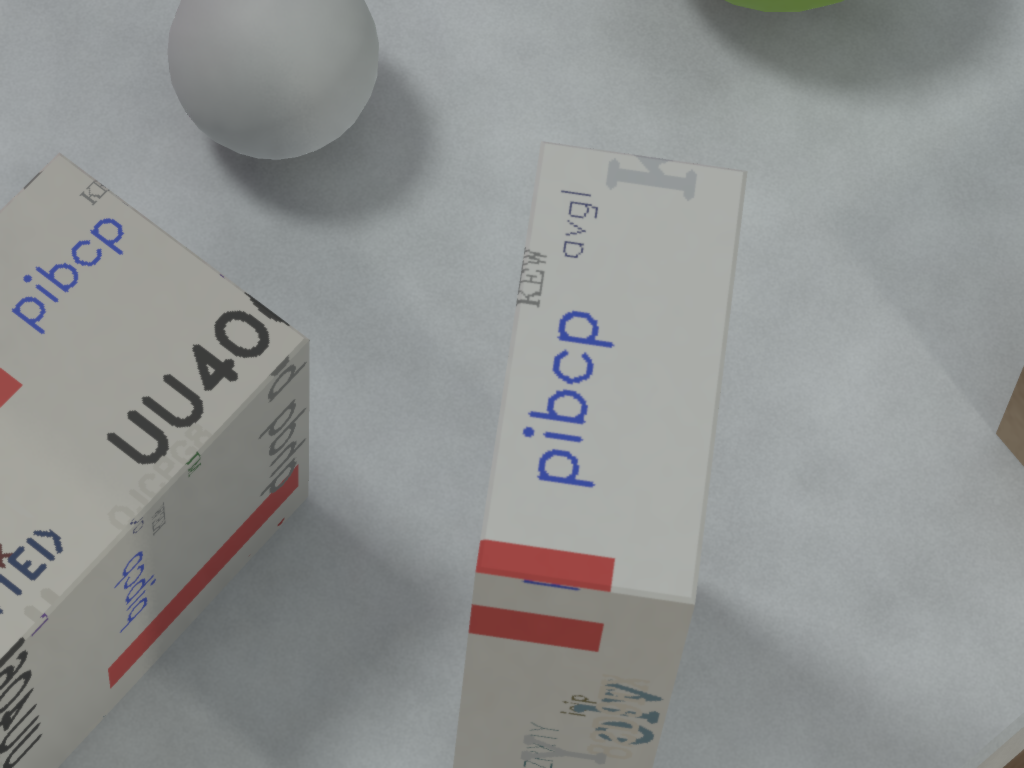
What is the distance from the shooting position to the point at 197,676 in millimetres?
754

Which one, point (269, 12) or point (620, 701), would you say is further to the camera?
point (269, 12)

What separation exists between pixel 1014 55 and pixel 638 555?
0.954 feet

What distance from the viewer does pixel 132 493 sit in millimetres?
688

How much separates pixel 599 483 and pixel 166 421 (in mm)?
135

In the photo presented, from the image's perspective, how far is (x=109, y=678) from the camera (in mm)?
734

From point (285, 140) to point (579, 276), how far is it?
19.3 cm

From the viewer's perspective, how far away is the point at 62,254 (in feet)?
2.33

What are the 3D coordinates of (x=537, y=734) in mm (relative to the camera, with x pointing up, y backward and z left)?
(-64, -644, -5)

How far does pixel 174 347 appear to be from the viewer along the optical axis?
27.66 inches

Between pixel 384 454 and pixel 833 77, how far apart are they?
0.14 meters

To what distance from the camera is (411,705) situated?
29.69 inches

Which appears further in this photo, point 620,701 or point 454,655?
point 454,655

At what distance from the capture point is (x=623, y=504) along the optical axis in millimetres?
588

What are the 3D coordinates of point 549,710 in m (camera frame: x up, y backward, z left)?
(-0.059, -0.632, -0.007)

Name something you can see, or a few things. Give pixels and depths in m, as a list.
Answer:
- ball (273,71): 0.773 m

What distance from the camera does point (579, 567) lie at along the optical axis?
582 millimetres

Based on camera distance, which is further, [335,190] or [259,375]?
[335,190]
